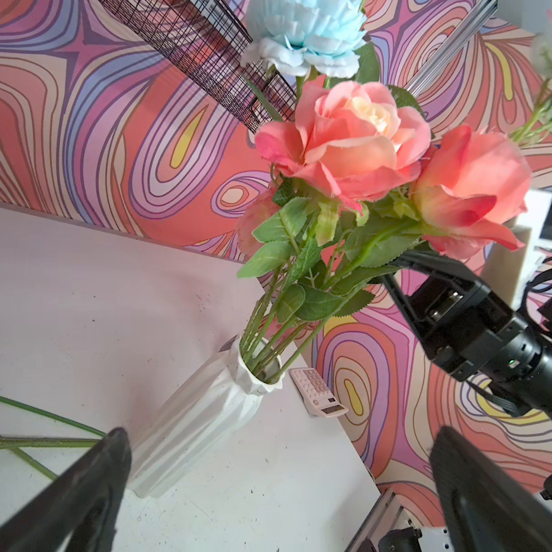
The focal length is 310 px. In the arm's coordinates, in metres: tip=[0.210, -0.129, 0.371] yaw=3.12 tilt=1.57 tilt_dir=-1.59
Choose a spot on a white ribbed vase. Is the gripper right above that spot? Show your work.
White ribbed vase: at (200, 415)
Going straight down, the gripper lands: below the picture
Gap right in the picture ≈ 0.066 m
Gap up in the picture ≈ 0.171 m
Picture right, in the arm's axes = (cos(yaw), sin(yaw)) = (cos(3.12), sin(3.12)) = (-1.000, 0.022)
Picture up, in the arm's axes = (-sin(yaw), cos(yaw)) = (-0.022, -1.000)
Move = gap right × picture right + gap up × picture up = 0.066 × (-1.000, 0.022) + 0.171 × (-0.022, -1.000) = (-0.070, -0.170) m
Target = tip + move = (0.210, -0.129) + (-0.070, -0.170) = (0.140, -0.299) m
Length of the move = √((-0.070)² + (-0.170)²) = 0.184 m
Lined up (within 0.02 m)? 0.184 ≥ 0.02, so no
